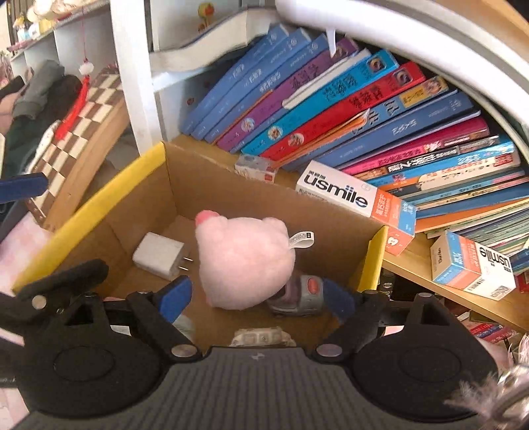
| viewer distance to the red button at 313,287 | 22.6 centimetres |
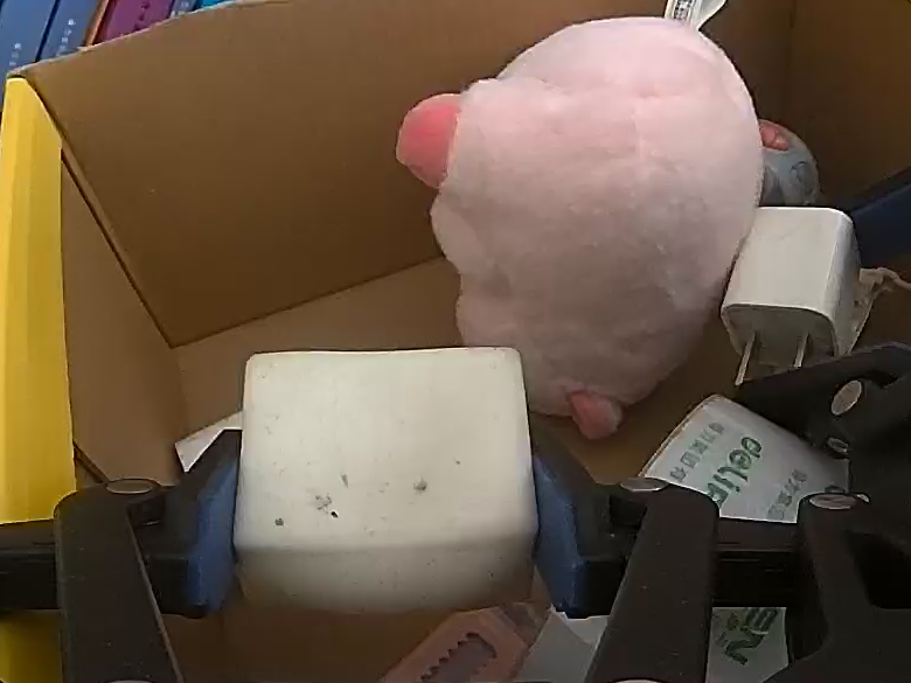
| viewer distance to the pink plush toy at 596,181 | 17.1 centimetres |
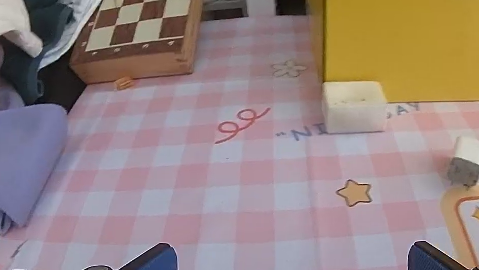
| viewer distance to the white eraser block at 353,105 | 30.9 centimetres |
